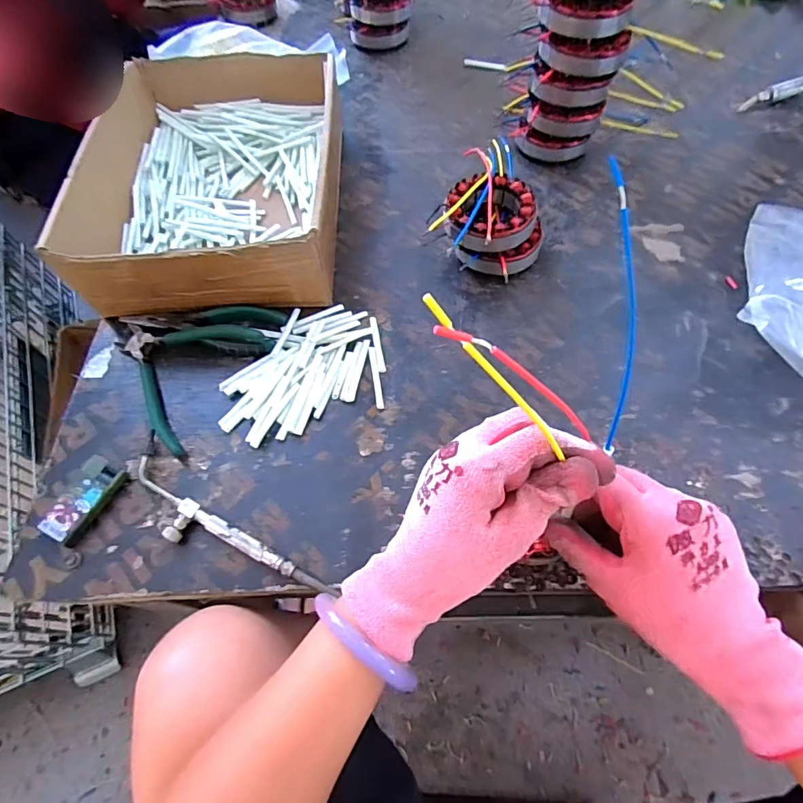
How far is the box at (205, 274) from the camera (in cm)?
51.3
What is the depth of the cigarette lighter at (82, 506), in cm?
38.1
